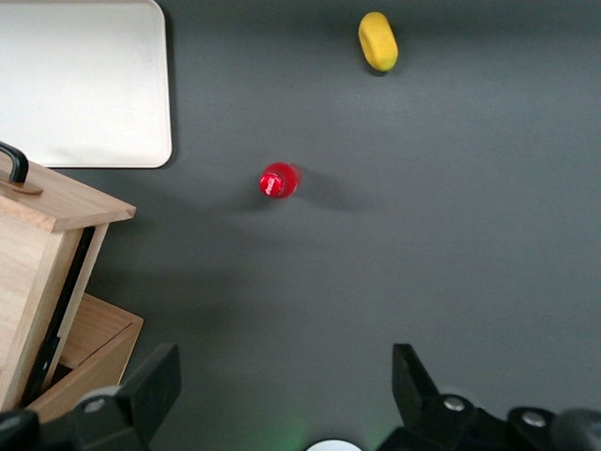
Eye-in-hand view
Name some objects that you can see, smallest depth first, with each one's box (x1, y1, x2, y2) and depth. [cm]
1. wooden cabinet: [0, 154, 135, 411], 33.6 cm
2. red bottle: [259, 163, 301, 199], 44.3 cm
3. yellow mango: [359, 12, 398, 71], 52.4 cm
4. wooden cabinet: [27, 294, 143, 423], 59.1 cm
5. white tray: [0, 0, 172, 167], 59.6 cm

